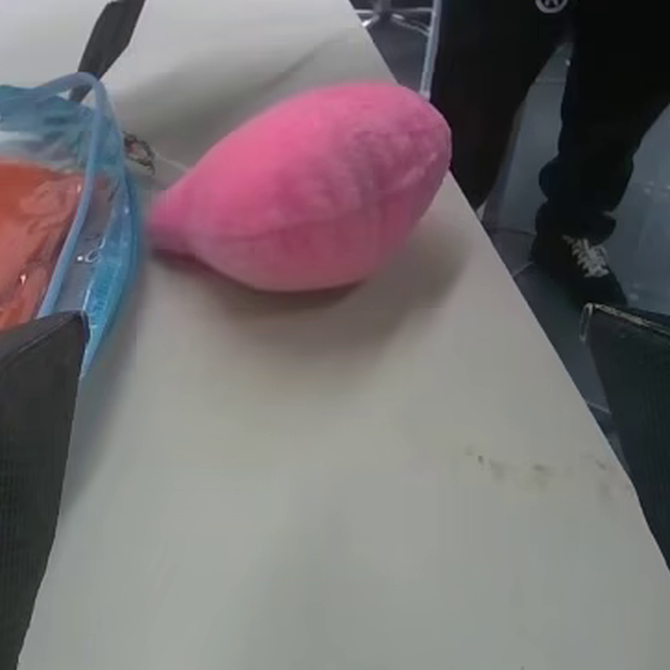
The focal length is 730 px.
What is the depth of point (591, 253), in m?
1.218
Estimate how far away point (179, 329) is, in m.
0.216
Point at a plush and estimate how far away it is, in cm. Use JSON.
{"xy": [311, 194], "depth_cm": 20.4}
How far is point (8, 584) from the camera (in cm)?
7.0
